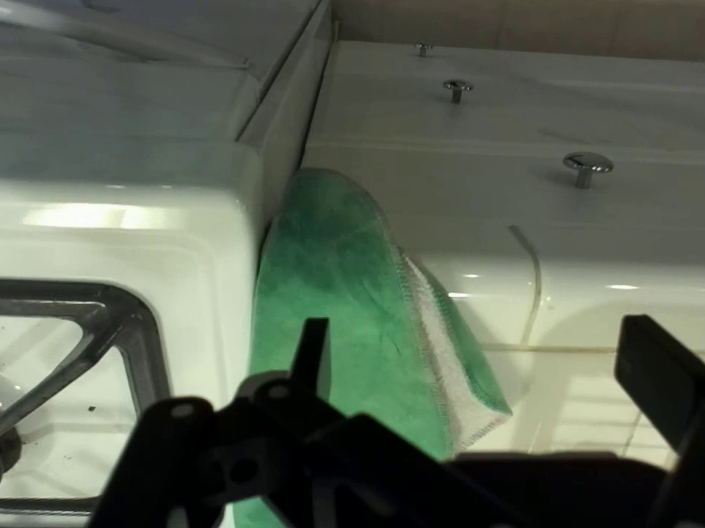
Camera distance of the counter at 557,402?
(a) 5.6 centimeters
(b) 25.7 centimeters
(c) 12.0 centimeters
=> (b) 25.7 centimeters
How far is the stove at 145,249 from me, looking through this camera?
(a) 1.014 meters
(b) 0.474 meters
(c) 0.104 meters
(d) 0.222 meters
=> (d) 0.222 meters
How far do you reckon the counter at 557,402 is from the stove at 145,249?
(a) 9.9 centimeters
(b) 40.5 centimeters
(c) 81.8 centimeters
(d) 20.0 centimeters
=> (d) 20.0 centimeters
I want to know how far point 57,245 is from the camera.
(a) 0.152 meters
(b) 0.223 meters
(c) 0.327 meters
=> (b) 0.223 meters
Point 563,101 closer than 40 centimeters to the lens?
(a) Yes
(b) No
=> (b) No
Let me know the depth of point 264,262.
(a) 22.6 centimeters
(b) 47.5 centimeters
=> (a) 22.6 centimeters
